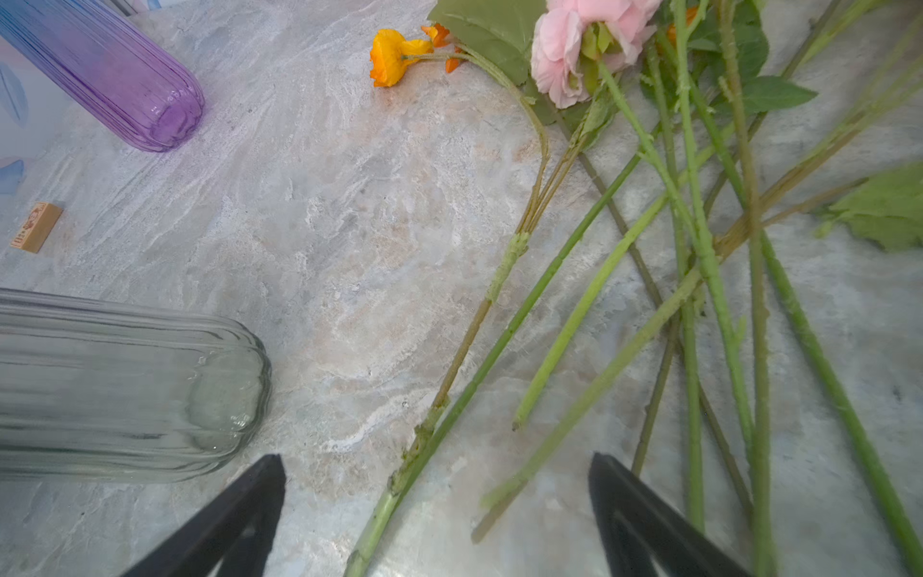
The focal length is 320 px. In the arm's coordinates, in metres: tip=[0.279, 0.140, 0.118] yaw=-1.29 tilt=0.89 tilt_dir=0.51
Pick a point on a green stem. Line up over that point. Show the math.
Green stem: at (604, 273)
Spot straight below the gripper: (493, 453)
Offset right in the image ≈ 0.074 m
Offset up in the image ≈ 0.095 m
Image right, in the arm's axes = (cos(yaw), sin(yaw)) = (cos(-1.29), sin(-1.29)) = (0.277, -0.961)
Image up, in the arm's axes = (-sin(yaw), cos(yaw)) = (0.961, 0.277)
Move = offset right × image right + offset up × image up = 0.074 × (0.277, -0.961) + 0.095 × (0.961, 0.277) = (0.112, -0.045) m
Goal = tip + move = (0.279, 0.140) + (0.112, -0.045) = (0.391, 0.095) m
Distance to move = √(0.112² + (-0.045)²) = 0.121 m
Lined up before moving (within 0.02 m)? 0.121 ≥ 0.02, so no
